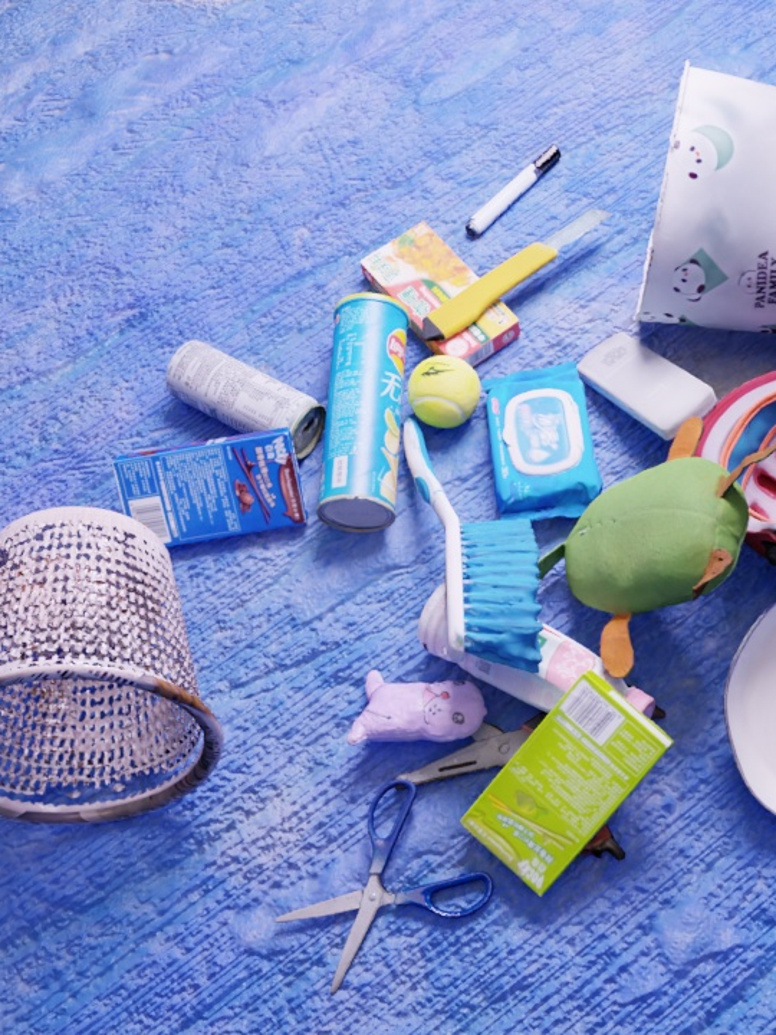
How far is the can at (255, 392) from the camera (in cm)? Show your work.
Opposite edges: (170, 360), (320, 437)
Physical size across the view ≈ 15.5 cm
Size in pixels = sqrt((320 - 170)^2 + (437 - 360)^2) = 169 px
Focal length ≈ 1320 px
Depth = focal length * physical size / size in pixels = 1320 * 15.5 / 169 = 121.1 cm
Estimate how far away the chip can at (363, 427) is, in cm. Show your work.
Opposite edges: (376, 292), (354, 531)
Physical size across the view ≈ 21.5 cm
Size in pixels = sqrt((376 - 354)^2 + (531 - 292)^2) = 240 px
Depth = focal length * physical size / size in pixels = 1320 * 21.5 / 240 = 118.2 cm
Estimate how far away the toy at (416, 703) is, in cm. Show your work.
Opposite edges: (354, 720), (485, 716)
Physical size across the view ≈ 10.6 cm
Size in pixels = sqrt((485 - 354)^2 + (720 - 716)^2) = 131 px
Depth = focal length * physical size / size in pixels = 1320 * 10.6 / 131 = 106.8 cm
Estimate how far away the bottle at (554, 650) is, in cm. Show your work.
Opposite edges: (426, 600), (656, 717)
Physical size across the view ≈ 20.7 cm
Size in pixels = sqrt((656 - 426)^2 + (717 - 600)^2) = 258 px
Depth = focal length * physical size / size in pixels = 1320 * 20.7 / 258 = 105.9 cm
